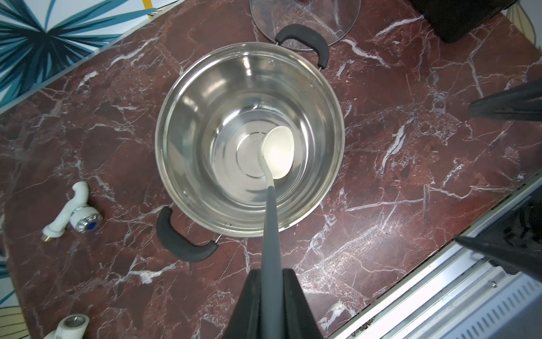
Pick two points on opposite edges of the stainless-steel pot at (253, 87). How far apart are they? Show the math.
Real size ~ 25.9 cm
Edges: (156, 155), (342, 116)
Size in pixels = sqrt((342 - 156)**2 + (155 - 116)**2) = 190 px
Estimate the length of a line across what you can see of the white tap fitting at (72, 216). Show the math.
Real size ~ 6.7 cm
Edges: (61, 209), (91, 229)
Size in pixels = sqrt((91 - 61)**2 + (229 - 209)**2) = 36 px
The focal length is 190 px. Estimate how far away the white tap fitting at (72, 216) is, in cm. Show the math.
Distance from the camera = focal length * real size / size in pixels = 190 * 6.7 / 36 = 35.4 cm
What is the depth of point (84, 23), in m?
0.40
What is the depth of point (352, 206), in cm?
35.5
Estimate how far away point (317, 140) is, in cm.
32.0
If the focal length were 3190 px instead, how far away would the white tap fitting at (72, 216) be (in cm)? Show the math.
Distance from the camera = focal length * real size / size in pixels = 3190 * 6.7 / 36 = 593.7 cm
